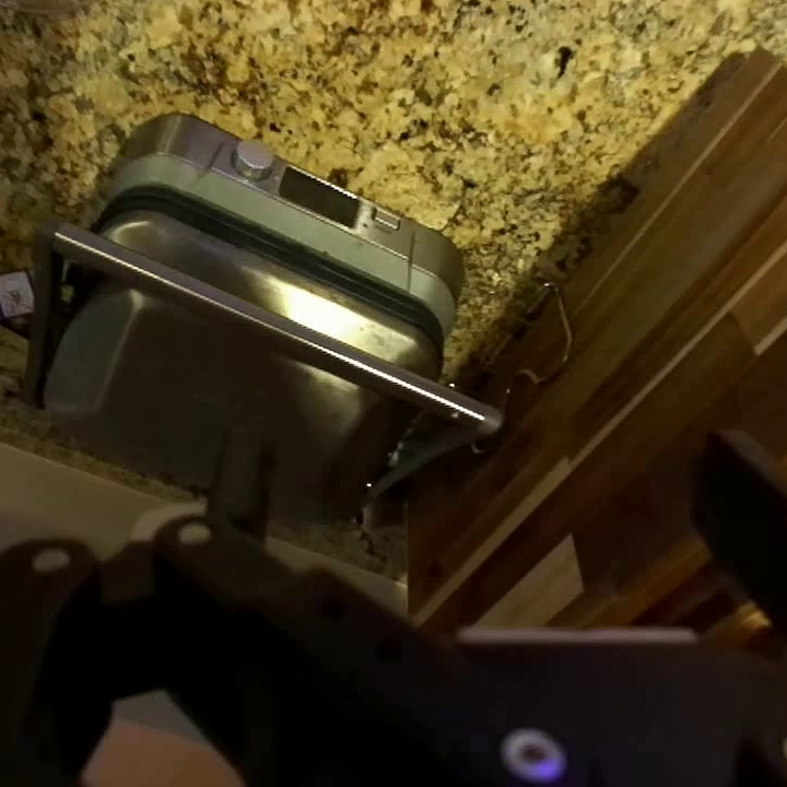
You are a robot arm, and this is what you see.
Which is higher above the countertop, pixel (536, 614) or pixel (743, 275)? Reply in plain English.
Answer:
The one that's higher is pixel (536, 614).
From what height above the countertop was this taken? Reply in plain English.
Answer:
The camera is 62.9 cm above the countertop.
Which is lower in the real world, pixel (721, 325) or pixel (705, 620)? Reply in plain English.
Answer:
The one that's lower is pixel (721, 325).
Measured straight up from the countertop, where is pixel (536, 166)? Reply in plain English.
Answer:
Pixel (536, 166) is 0.0 cm above the countertop.
